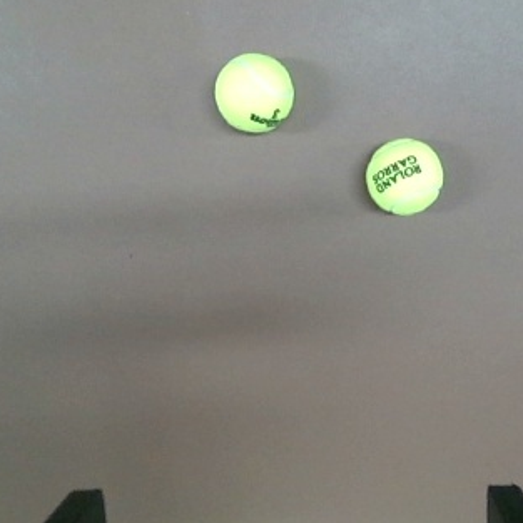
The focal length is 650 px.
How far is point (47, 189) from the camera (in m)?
0.624
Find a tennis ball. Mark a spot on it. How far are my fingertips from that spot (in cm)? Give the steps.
Where the fingertips would meet: pixel (297, 497), depth ≈ 16.4 cm
Tennis ball: pixel (253, 91), depth ≈ 54.1 cm
Forward = object depth − fingertip depth = 54.1 − 16.4 = 37.7 cm
Right of the fingertips ≈ -6.2 cm
Down from the fingertips ≈ -20.2 cm
Straight-line distance = √(forward² + right² + down²) = √(37.7² + (-6.2)² + (-20.2)²) = 43.2 cm
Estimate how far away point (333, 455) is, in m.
0.690
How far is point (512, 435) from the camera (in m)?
0.680
